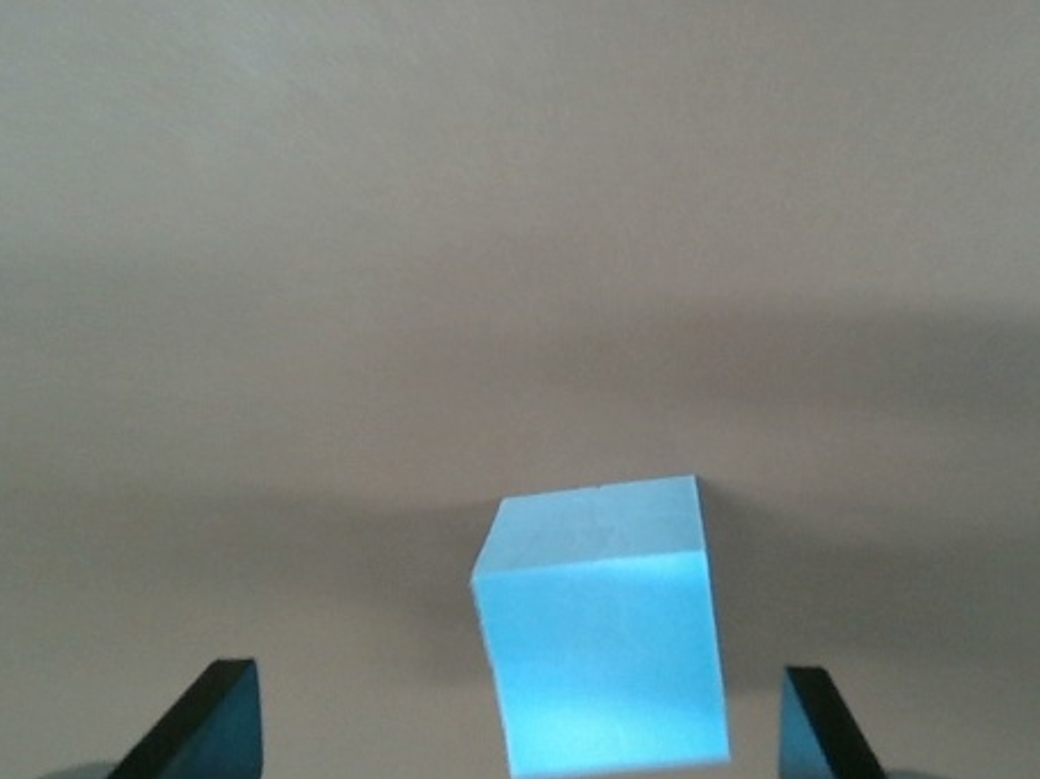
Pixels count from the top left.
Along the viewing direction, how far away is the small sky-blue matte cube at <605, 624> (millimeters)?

Around 223 millimeters.

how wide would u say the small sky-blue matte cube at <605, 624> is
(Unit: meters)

About 0.059 meters across.

